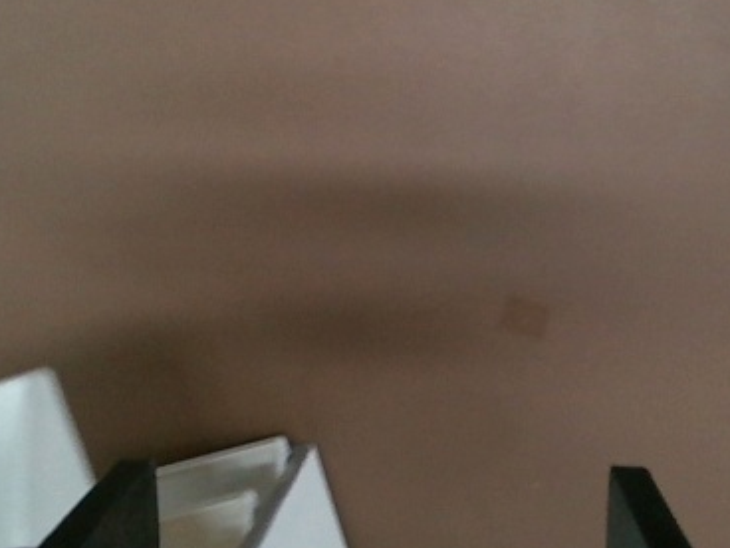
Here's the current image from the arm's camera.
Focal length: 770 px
Between the surface at (645, 404) and the surface at (241, 126), the distance is 31.7 cm.
The surface at (427, 481) lies at roughly 52.9 cm from the camera.
Comparing the surface at (723, 147) with the surface at (526, 477), the nearer to the camera is the surface at (723, 147).
From the lens, the surface at (60, 195) is about 52.2 cm away.
The direct distance between the surface at (425, 431) and the surface at (60, 195) works out to 28.7 cm.
Seen from the camera, the surface at (425, 431) lies at a depth of 52.1 cm.
